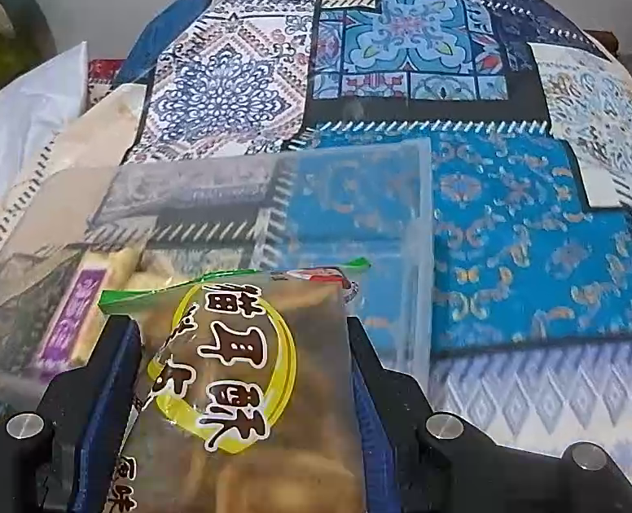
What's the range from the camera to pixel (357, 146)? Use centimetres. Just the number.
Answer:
37.1
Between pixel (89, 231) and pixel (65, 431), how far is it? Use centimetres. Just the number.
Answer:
36.2
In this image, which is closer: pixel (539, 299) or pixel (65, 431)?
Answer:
pixel (65, 431)
